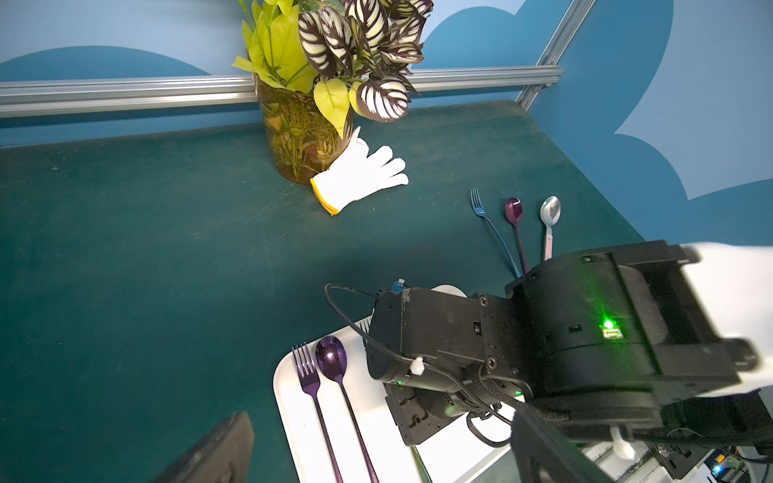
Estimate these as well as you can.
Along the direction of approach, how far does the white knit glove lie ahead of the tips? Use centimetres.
44
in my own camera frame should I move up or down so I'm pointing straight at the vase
up
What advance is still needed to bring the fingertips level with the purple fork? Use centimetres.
19
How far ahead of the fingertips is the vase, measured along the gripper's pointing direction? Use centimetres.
40
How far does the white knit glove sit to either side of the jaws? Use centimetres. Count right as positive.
-4
